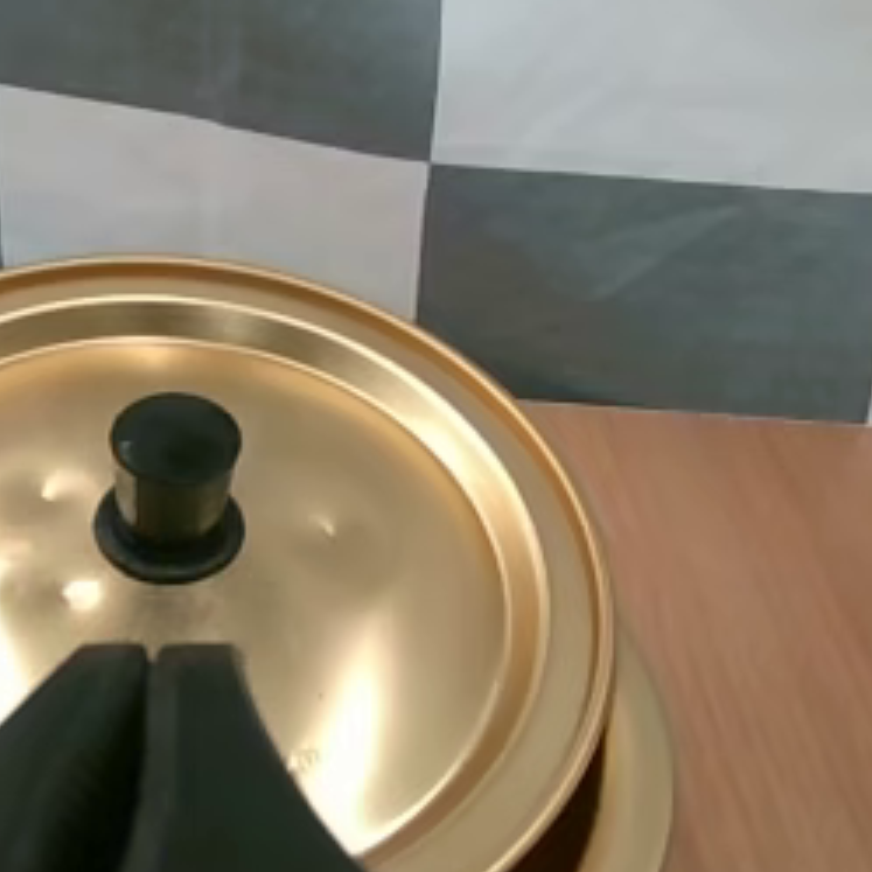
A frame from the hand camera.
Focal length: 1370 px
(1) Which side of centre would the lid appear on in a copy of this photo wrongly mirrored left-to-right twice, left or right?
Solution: left
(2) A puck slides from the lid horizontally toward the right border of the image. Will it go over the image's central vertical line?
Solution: yes
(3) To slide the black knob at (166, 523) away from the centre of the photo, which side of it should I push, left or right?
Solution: right
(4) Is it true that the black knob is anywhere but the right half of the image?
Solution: yes
